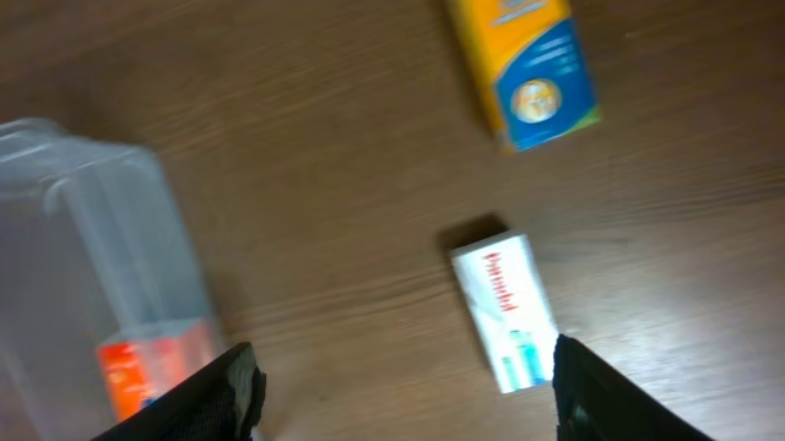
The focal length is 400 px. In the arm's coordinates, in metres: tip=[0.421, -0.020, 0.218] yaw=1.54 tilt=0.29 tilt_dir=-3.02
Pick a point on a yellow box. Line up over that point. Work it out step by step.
Yellow box: at (519, 38)
Spot straight below the gripper: (403, 224)
Offset right in the picture ≈ 0.073 m
Offset up in the picture ≈ 0.128 m
Picture right, in the arm's axes = (cos(yaw), sin(yaw)) = (cos(1.54), sin(1.54)) = (0.031, 1.000)
Picture up, in the arm's axes = (-sin(yaw), cos(yaw)) = (-1.000, 0.031)
Move = offset right × picture right + offset up × picture up = 0.073 × (0.031, 1.000) + 0.128 × (-1.000, 0.031) = (-0.126, 0.077) m
New position = tip + move = (0.421, -0.020) + (-0.126, 0.077) = (0.295, 0.057) m
Length of the move = √((-0.126)² + 0.077²) = 0.148 m
Lined up before the move (within 0.02 m)? 0.148 ≥ 0.02, so no
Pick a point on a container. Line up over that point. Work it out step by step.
Container: at (111, 332)
Spot straight below the gripper: (403, 224)
Offset right in the picture ≈ -0.257 m
Offset up in the picture ≈ -0.101 m
Picture right, in the arm's axes = (cos(yaw), sin(yaw)) = (cos(1.54), sin(1.54)) = (0.031, 1.000)
Picture up, in the arm's axes = (-sin(yaw), cos(yaw)) = (-1.000, 0.031)
Move = offset right × picture right + offset up × picture up = -0.257 × (0.031, 1.000) + (-0.101) × (-1.000, 0.031) = (0.093, -0.260) m
New position = tip + move = (0.421, -0.020) + (0.093, -0.260) = (0.514, -0.280) m
Length of the move = √(0.093² + (-0.260)²) = 0.276 m
Lined up before the move (within 0.02 m)? 0.276 ≥ 0.02, so no
